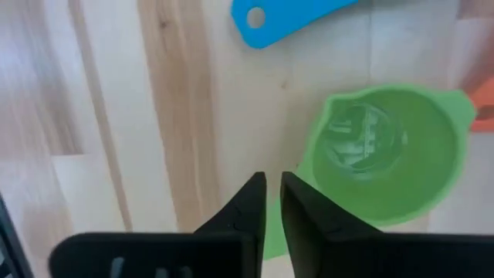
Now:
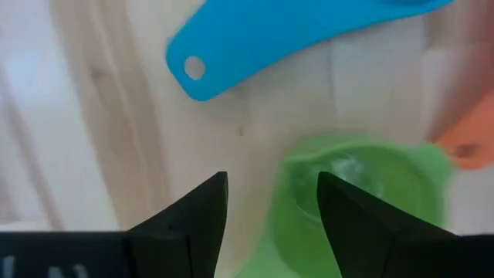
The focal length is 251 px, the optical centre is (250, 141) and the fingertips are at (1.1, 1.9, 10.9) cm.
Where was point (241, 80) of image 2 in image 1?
[295, 30]
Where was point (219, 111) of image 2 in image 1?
[266, 63]
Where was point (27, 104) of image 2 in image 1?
[100, 51]
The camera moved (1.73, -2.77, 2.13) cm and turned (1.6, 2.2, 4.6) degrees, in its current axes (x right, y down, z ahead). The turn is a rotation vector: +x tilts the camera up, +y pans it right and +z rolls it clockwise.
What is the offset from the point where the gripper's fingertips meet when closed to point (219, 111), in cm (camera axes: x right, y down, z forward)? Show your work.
In image 1: (266, 63)
Lens distortion: small
With the camera's turn undone = (266, 63) rotated by (-1.6, -2.2, -4.6) degrees = (250, 70)
Disparity in y = 70 - 111 = -41 px
Pixels from centre = 70 - 141 = -71 px
Depth = (focal length · move down - pixels from centre · move ahead) / disparity = (251 · (-2.77) - (-71) · 2.13) / (-41) = (-695.27 - (-151.23)) / (-41) = -544.04 / (-41) = 13.3 cm
Right of the camera = (x - centre x) · depth / focal length = (219 - 250) · 13.3 / 251 = -1.6 cm
Down from the camera = (y - centre y) · depth / focal length = (111 - 141) · 13.3 / 251 = -1.6 cm
From the fingertips = (right, down, depth) - fingertips = (-1.6, -1.6, 13.3) - (1.1, 1.9, 10.9) = (-2.7, -3.5, 2.4) cm
Between the fingers? no
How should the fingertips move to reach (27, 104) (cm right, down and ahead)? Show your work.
In image 1: (100, 51)
Lens distortion: small
With the camera's turn undone = (100, 51) rotated by (-1.6, -2.2, -4.6) degrees = (81, 70)
Disparity in x = 81 - 27 = 54 px
Pixels from centre = 81 - 250 = -169 px
Depth = (focal length · move right - pixels from centre · move ahead) / disparity = (251 · 1.73 - (-169) · 2.13) / 54 = (434.23 - (-359.97)) / 54 = 794.2 / 54 = 14.7 cm
Right of the camera ≈ -13.3 cm
Down from the camera ≈ -2.2 cm
From the fingertips = (right, down, depth) - fingertips = (-13.3, -2.2, 14.7) - (1.1, 1.9, 10.9) = (-14.4, -4.1, 3.8) cm
Between the fingers? no
